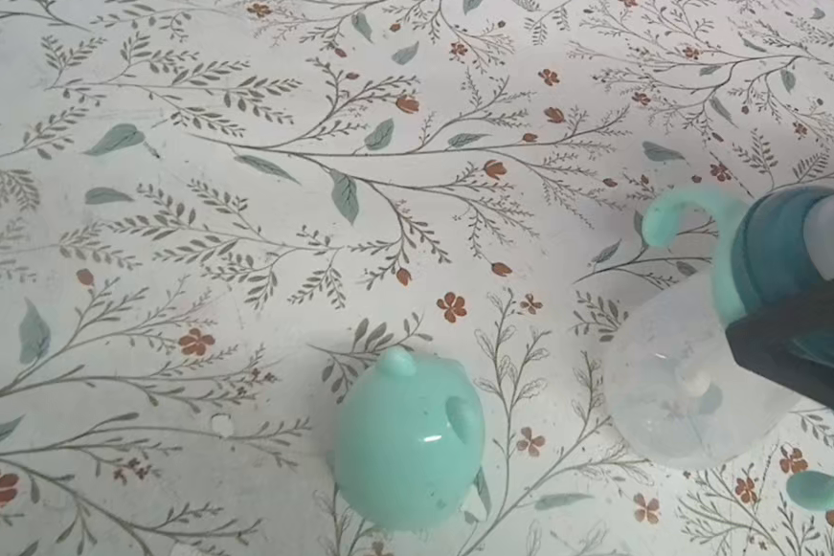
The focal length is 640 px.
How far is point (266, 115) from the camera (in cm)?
39.1
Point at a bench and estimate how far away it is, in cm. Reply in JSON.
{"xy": [29, 126], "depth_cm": 34.8}
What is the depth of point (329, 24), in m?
0.451
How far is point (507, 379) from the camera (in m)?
0.327
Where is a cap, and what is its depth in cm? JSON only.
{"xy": [409, 445], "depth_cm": 24.6}
